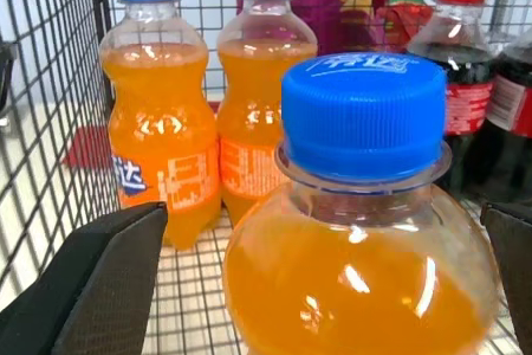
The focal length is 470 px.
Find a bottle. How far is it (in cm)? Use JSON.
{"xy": [361, 273], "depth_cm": 8.6}
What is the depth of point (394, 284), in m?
0.085
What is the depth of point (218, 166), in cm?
30.1
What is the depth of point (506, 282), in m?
0.095
